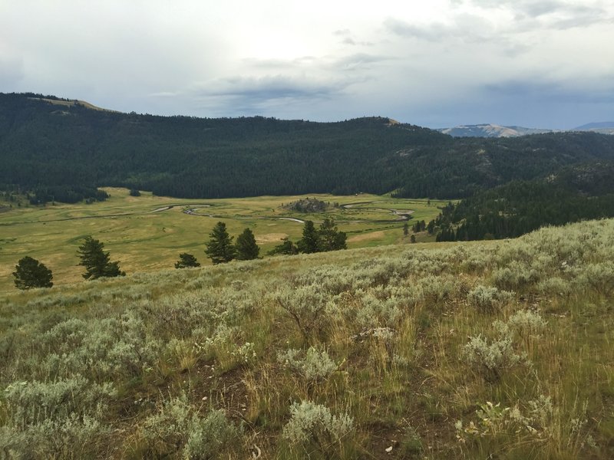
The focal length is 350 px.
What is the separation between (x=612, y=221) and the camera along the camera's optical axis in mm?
18844

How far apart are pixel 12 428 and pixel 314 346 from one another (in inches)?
180

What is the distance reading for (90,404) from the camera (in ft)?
17.8

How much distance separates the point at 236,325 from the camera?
9.08m

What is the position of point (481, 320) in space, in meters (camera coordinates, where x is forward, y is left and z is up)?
(7.30, -3.68, -1.90)

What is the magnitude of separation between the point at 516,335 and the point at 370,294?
4255mm

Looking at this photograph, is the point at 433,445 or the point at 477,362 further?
the point at 477,362

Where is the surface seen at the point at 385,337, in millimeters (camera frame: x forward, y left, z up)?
(6578, -1494, -2048)

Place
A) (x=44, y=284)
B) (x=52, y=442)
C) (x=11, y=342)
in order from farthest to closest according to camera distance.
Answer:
(x=44, y=284)
(x=11, y=342)
(x=52, y=442)

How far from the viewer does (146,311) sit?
11625mm

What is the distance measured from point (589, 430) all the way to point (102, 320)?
37.3 ft

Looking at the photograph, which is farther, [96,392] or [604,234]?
[604,234]

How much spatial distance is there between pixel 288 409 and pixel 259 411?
1.37 ft

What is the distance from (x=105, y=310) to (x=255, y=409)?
11.2 m

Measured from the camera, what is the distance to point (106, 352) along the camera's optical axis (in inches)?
306

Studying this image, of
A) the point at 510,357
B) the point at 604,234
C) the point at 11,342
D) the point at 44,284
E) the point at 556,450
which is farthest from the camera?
the point at 44,284

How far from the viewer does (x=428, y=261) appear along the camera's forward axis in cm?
1473

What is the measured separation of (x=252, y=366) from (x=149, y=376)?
6.55 feet

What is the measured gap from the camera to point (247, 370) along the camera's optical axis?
6.40 metres

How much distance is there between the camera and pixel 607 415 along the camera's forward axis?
4039 mm

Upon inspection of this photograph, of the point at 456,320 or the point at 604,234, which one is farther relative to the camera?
the point at 604,234

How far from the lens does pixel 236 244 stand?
74.1m

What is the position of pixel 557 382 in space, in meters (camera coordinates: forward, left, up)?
(4.71, -3.41, -2.07)
